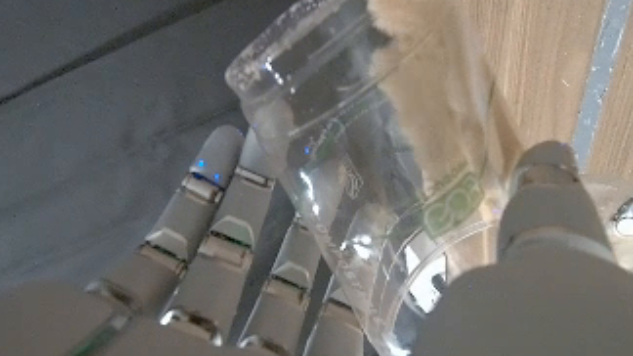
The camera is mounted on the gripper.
What distance is the spot at <59, 116> from the camera at? Report lengths in metres. Its depth is about 0.472m.
What distance is the spot at <143, 184> from the camera at? Report lengths in metres. Its depth is about 0.543m.
What distance is the spot at <135, 26> from the camera at? Report lengths in metres. Its depth is about 0.461m.
What distance is the spot at <456, 241> from the camera at? Report lengths in metres. Its depth is about 0.120m.
